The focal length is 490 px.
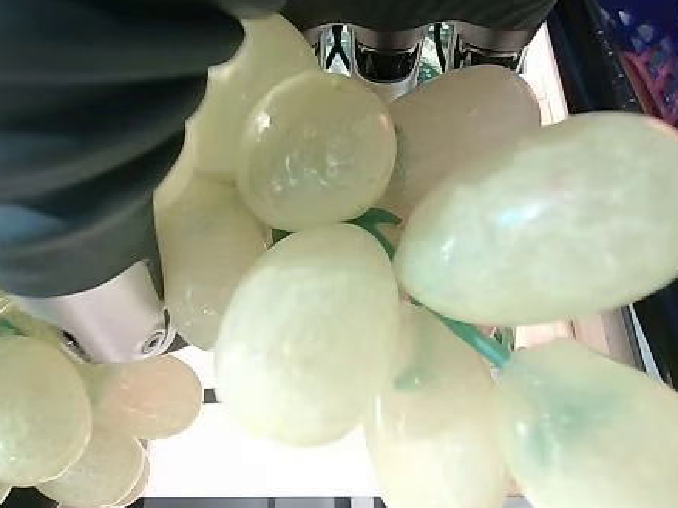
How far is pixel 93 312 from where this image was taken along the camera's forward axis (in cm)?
6.5

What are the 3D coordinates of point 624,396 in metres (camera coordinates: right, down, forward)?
(0.042, 0.021, 0.070)

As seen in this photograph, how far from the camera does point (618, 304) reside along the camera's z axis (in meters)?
0.067

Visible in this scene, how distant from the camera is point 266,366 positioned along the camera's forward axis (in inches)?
2.64

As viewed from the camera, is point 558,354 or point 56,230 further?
point 558,354

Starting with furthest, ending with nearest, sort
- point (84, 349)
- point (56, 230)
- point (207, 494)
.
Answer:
point (207, 494) → point (84, 349) → point (56, 230)

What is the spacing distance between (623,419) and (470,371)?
0.022 m

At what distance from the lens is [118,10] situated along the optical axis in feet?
0.145

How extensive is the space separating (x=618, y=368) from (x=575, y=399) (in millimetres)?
10

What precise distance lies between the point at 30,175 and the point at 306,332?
3.8 cm

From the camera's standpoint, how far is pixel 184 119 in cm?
5.5

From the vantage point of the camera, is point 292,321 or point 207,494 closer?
point 292,321

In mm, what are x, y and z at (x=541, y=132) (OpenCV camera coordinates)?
(28, -16, 68)

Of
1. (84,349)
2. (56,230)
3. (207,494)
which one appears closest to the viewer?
(56,230)

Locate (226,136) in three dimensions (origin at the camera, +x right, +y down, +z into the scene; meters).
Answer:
(-0.018, -0.018, 0.079)

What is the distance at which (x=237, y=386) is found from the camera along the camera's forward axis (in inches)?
2.69

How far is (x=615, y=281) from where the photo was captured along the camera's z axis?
63 millimetres

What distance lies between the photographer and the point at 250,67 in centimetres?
7.9

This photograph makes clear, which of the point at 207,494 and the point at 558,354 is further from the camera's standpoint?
the point at 207,494

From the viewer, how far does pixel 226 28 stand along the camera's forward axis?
0.053 m

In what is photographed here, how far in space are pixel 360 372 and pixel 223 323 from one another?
0.072ft

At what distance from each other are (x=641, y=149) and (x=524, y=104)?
0.089 feet

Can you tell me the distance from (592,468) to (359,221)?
5.0 cm
